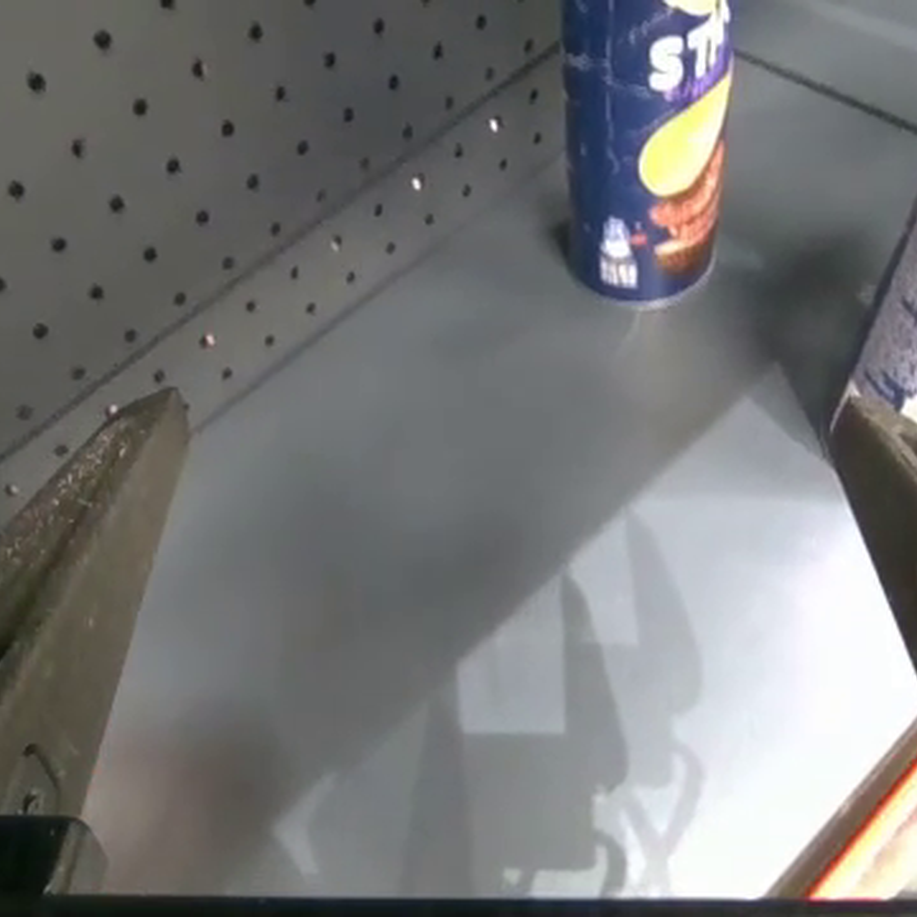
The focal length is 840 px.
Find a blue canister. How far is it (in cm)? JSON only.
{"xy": [643, 47], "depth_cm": 26.3}
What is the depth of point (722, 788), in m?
0.28
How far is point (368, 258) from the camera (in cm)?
39.2
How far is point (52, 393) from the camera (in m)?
0.33
